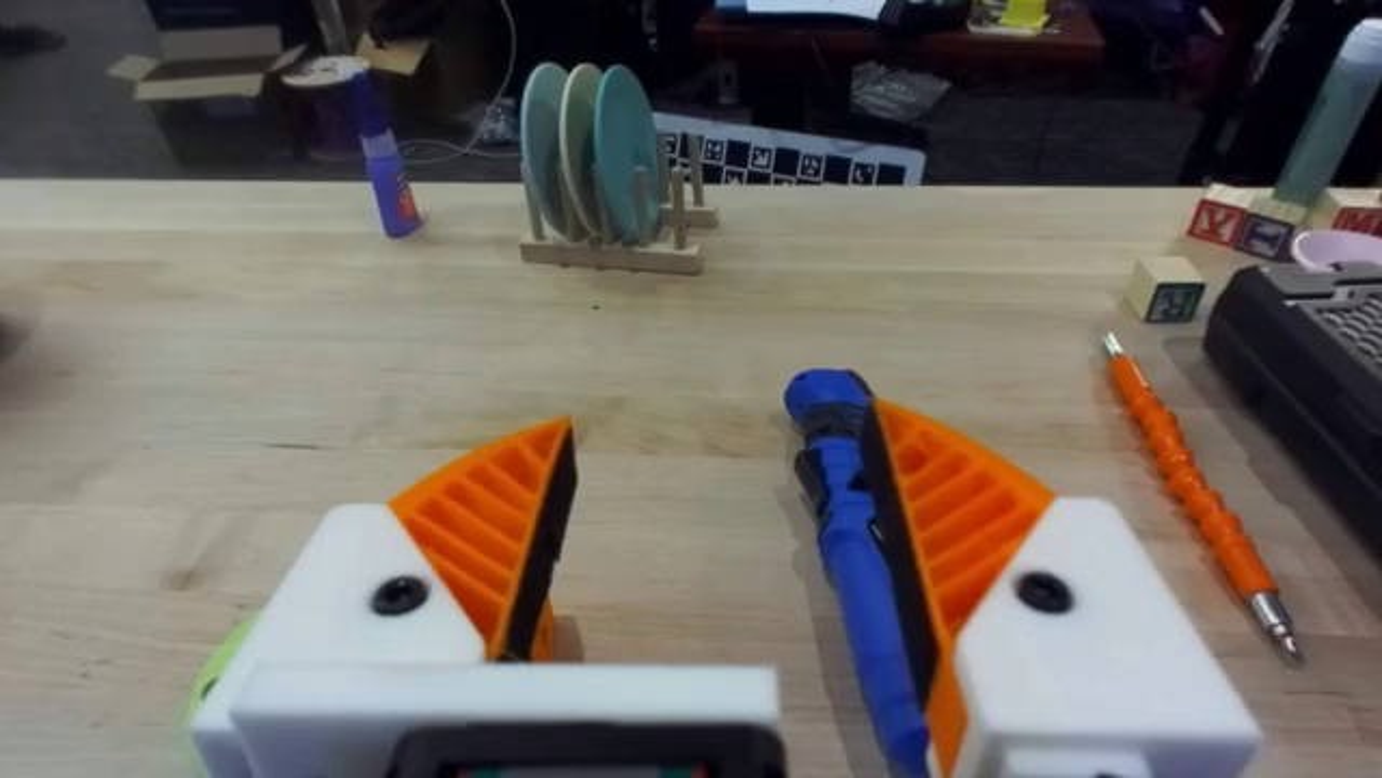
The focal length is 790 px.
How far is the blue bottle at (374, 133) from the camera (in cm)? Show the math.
Real span ≈ 11.5 cm
Edges: (356, 74), (405, 235)
Span in pixels = √((405 - 356)² + (235 - 74)²) = 168 px
Depth = focal length · real span / span in pixels = 790 · 11.5 / 168 = 54.1 cm
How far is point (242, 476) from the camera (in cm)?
39.8
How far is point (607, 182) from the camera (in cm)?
49.9
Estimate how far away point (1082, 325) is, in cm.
48.5
